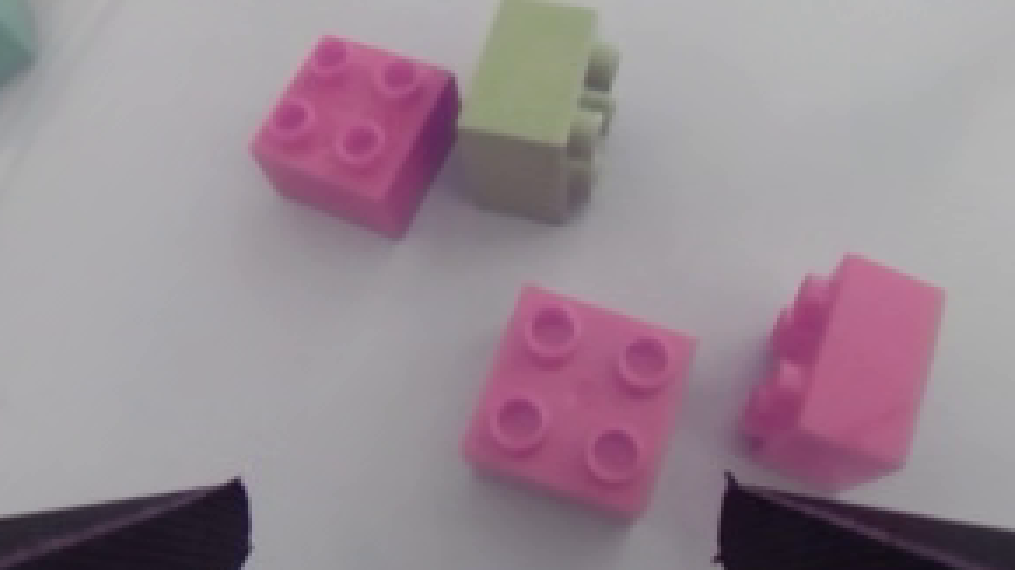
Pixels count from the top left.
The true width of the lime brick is 2.5 centimetres.
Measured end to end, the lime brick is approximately 4.0 centimetres.
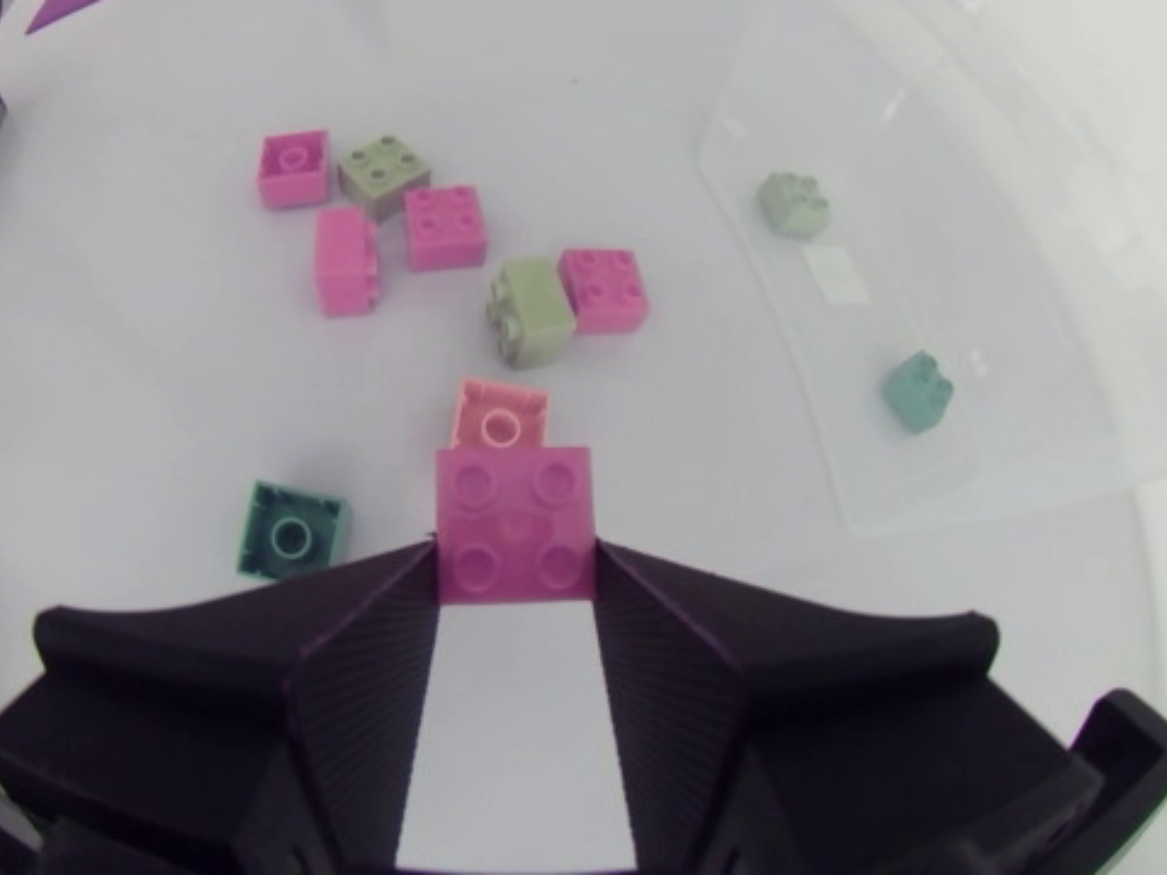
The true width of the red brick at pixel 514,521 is 2.9 centimetres.
